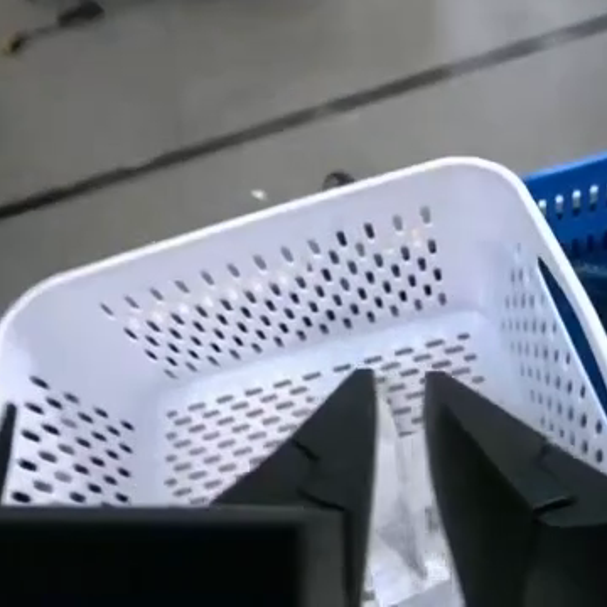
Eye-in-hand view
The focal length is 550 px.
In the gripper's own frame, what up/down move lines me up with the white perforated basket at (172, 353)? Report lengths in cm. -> Down by 4.8 cm
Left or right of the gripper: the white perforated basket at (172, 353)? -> Left
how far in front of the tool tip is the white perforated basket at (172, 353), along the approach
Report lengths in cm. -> 12.7 cm
